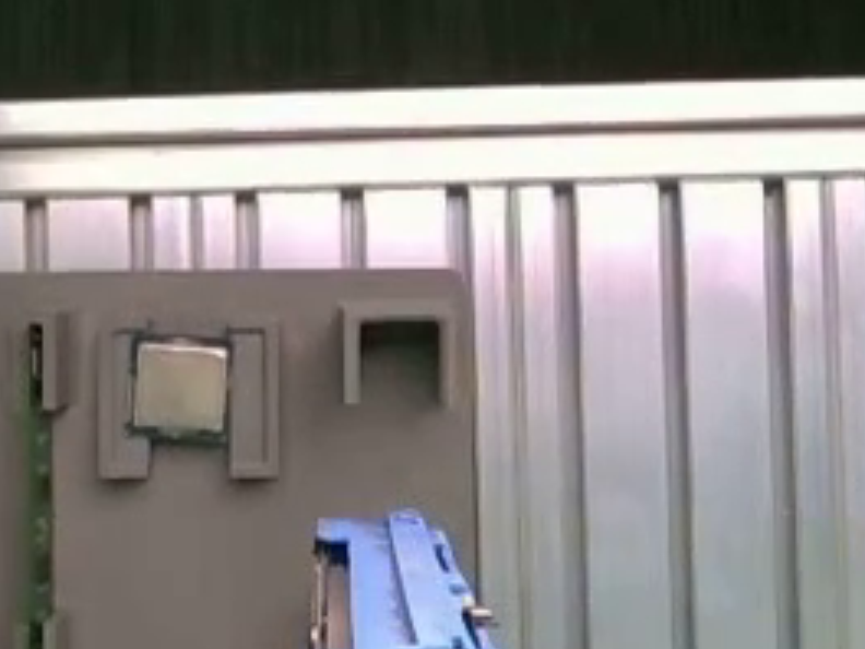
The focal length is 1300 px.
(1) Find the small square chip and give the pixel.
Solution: (175,391)
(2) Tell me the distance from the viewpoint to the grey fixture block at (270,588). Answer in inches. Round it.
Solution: 19 in
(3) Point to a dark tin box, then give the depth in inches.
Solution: no dark tin box in view
